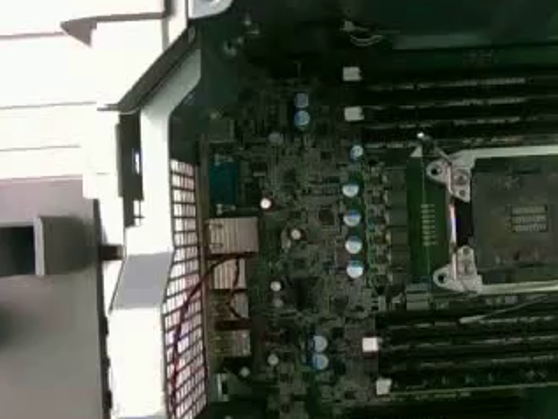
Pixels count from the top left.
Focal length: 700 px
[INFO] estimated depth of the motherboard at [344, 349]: 36.0 centimeters
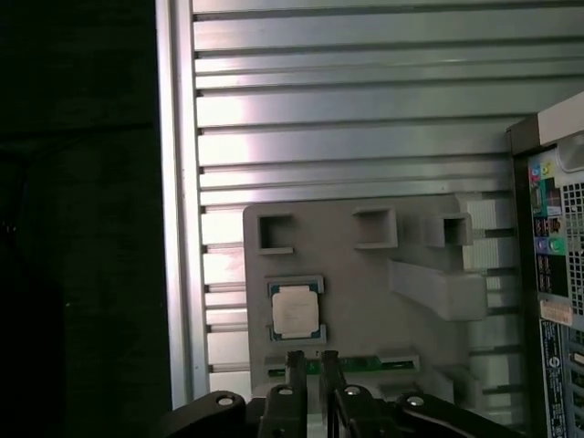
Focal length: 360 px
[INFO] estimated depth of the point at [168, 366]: 117.6 centimeters
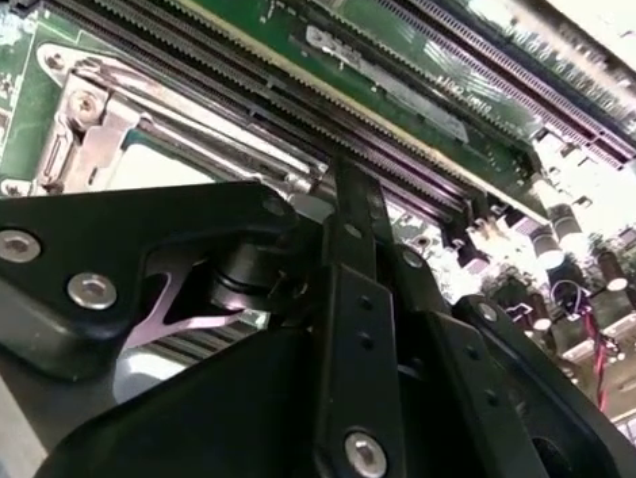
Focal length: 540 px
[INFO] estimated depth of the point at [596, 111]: 13.9 centimeters
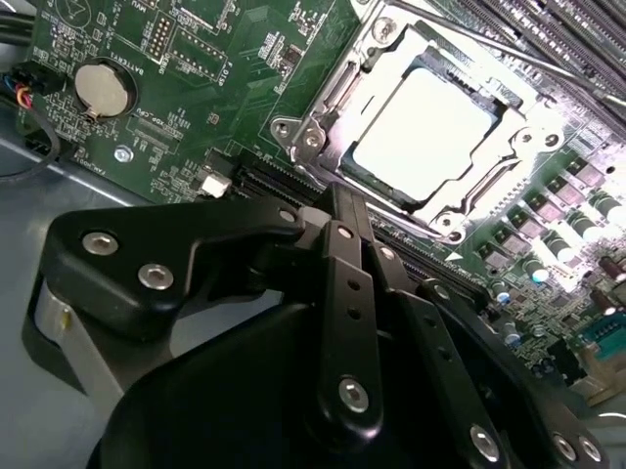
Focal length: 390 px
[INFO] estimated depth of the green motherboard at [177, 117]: 15.8 centimeters
